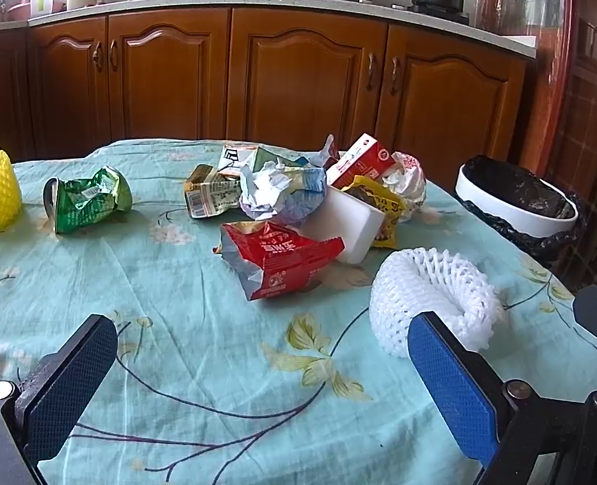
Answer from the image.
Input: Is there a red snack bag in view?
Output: Yes
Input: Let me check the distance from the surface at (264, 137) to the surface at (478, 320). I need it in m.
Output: 0.963 meters
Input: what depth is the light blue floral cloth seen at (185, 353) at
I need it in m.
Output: 0.194 meters
